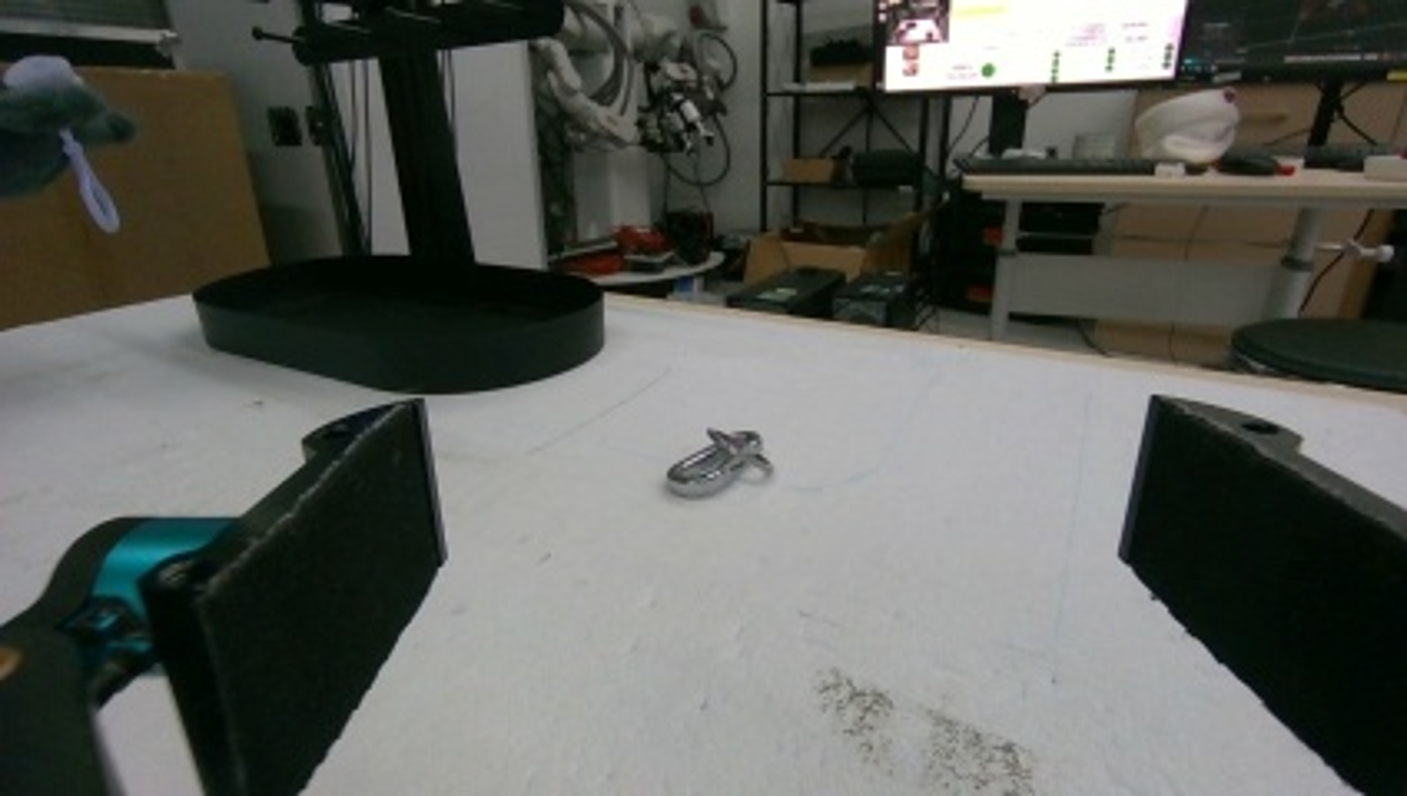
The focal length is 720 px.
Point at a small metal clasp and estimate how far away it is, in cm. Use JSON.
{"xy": [721, 459], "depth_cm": 28.1}
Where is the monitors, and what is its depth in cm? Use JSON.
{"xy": [1033, 38], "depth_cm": 148.3}
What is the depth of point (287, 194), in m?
2.218
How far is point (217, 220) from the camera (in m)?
1.904
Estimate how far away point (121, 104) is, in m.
1.668
